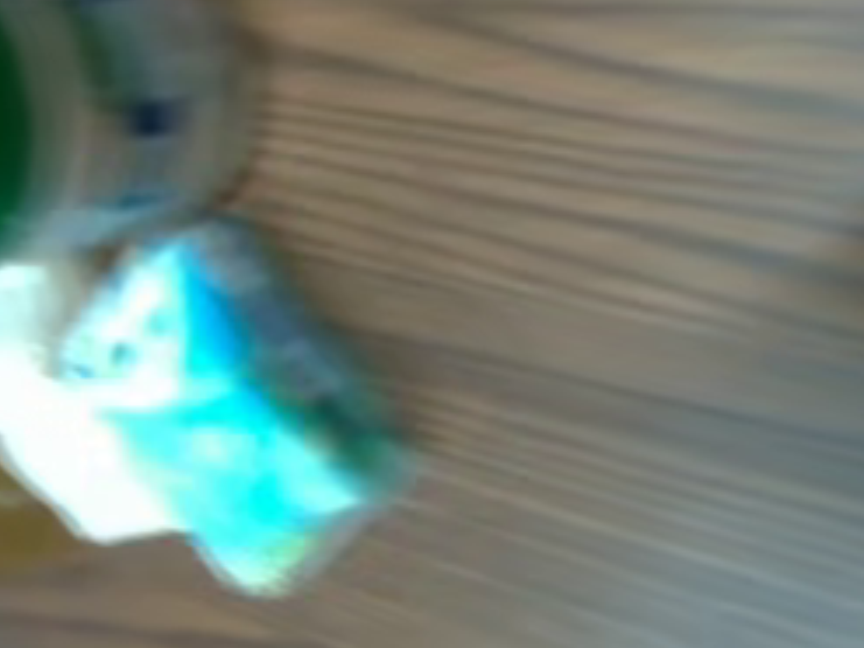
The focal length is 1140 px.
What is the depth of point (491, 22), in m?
0.230
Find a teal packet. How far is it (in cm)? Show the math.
Pixel: (215, 373)
Edge pixels: (123, 260), (343, 541)
Apparent span = sqrt((343 - 123)**2 + (541 - 260)**2) = 357 px
Real span ~ 8.1 cm
Distance = focal length * real span / apparent span = 1140 * 8.1 / 357 = 25.9 cm
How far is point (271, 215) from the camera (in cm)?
26.6
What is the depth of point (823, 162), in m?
0.208
